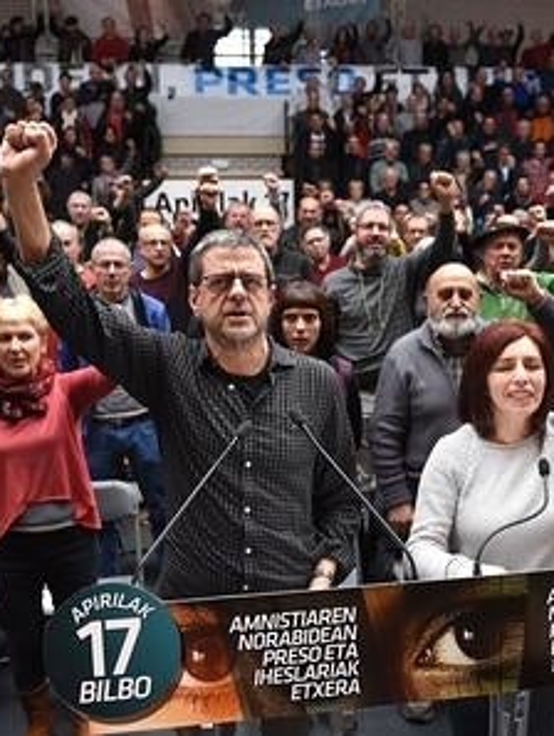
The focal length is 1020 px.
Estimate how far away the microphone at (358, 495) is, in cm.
200.7
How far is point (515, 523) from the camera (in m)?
1.996
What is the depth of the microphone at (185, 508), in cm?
195.4
